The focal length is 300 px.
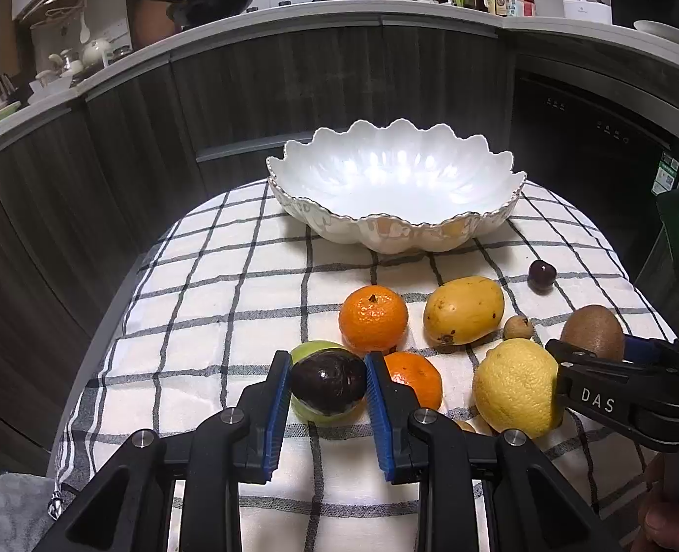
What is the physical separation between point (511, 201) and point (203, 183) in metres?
0.918

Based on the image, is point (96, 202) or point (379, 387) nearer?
point (379, 387)

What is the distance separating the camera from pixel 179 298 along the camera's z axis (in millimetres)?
263

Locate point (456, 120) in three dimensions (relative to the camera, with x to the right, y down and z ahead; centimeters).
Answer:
(36.2, -47.6, 79.2)

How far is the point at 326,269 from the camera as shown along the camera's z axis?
11.03 inches

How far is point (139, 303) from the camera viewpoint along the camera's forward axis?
261 millimetres

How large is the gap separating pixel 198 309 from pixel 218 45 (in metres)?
0.774

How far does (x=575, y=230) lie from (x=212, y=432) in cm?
42.7

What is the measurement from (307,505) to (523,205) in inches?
16.00

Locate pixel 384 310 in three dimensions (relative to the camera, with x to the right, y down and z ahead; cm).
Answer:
(2.9, 2.2, 19.5)

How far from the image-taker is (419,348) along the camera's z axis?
0.688ft

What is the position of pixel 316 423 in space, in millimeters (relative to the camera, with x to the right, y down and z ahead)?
(-13, 90, 169)

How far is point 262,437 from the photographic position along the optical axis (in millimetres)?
66

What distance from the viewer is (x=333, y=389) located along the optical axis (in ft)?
0.323

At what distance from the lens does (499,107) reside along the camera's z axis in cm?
74.9

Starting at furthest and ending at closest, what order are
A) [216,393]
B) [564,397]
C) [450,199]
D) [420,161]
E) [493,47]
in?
[493,47]
[420,161]
[450,199]
[216,393]
[564,397]

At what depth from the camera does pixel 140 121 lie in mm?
701

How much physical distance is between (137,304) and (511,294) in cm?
36.0

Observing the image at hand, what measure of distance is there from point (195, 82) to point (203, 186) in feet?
1.138

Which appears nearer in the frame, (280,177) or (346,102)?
(280,177)

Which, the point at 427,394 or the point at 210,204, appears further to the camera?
the point at 210,204

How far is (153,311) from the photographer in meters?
0.252

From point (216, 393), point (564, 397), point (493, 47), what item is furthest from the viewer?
point (493, 47)
